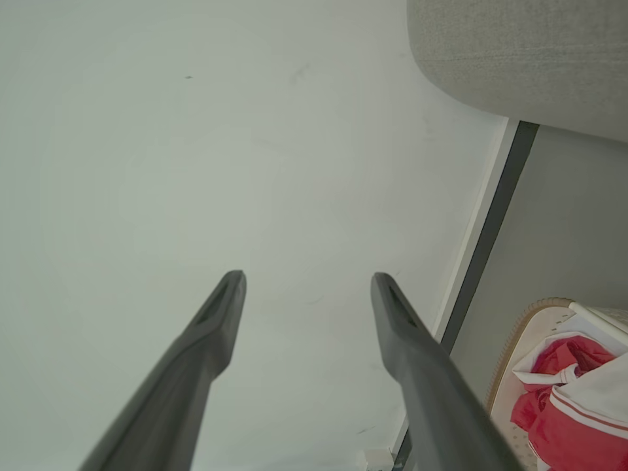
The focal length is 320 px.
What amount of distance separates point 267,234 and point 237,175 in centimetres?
12.2

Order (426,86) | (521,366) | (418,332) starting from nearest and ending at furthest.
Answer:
(418,332) → (521,366) → (426,86)

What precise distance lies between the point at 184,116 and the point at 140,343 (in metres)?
0.490

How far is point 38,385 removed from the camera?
681 millimetres

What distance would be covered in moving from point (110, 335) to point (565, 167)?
92.6 centimetres

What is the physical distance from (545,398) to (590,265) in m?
0.221

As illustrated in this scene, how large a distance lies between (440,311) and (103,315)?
745 mm

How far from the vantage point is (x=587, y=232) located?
0.486m

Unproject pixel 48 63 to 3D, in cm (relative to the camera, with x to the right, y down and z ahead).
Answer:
(-37.8, -24.5, 45.1)

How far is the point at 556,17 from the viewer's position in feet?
0.599

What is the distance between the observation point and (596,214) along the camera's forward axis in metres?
0.474

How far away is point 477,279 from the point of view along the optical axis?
28.28 inches

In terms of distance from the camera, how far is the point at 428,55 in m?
0.342

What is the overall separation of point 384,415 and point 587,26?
0.975 meters

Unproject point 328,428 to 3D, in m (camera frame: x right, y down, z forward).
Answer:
(0.038, 0.567, 0.888)

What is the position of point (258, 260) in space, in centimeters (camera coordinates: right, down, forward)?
(-11.3, 5.0, 62.8)

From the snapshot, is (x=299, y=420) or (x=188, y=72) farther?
(x=299, y=420)

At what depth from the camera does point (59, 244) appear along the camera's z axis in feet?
1.835

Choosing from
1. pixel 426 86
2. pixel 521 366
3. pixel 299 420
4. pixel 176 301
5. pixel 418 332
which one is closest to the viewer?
pixel 418 332

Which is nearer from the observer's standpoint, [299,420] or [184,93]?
[184,93]

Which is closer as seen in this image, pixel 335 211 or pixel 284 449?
pixel 335 211

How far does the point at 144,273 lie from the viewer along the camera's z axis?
0.606 metres

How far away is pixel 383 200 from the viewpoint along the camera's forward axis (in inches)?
24.14
